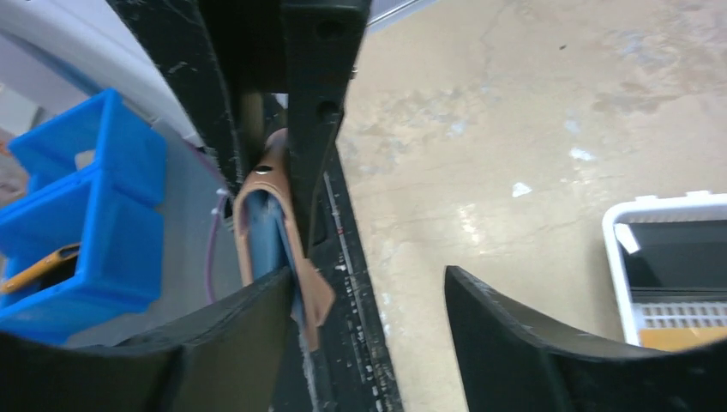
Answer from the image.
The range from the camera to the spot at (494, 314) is 9.1 cm.
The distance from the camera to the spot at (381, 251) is 41.1 cm.
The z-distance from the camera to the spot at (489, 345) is 9.2 cm.
